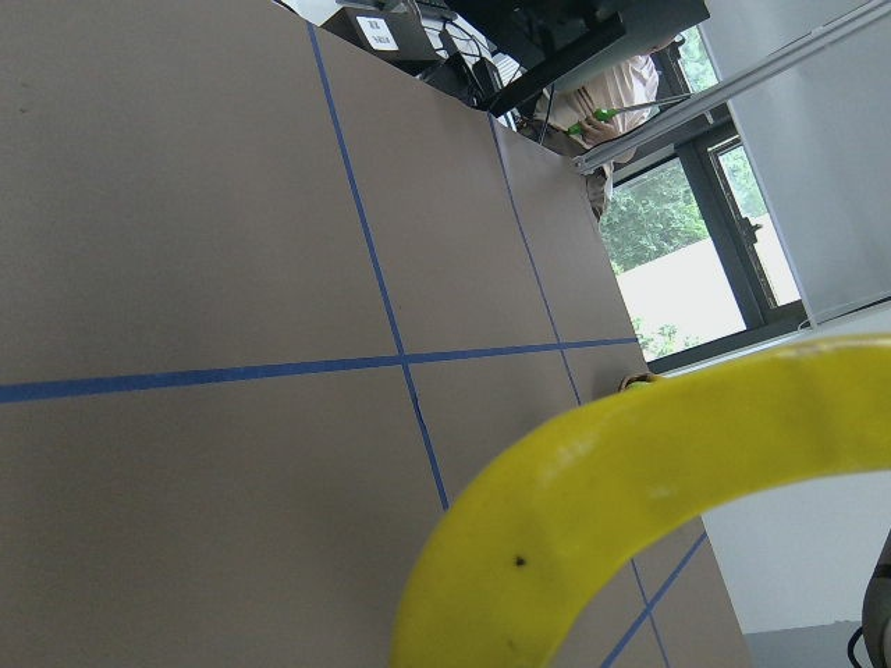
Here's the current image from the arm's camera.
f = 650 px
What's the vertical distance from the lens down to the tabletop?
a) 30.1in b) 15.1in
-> b) 15.1in
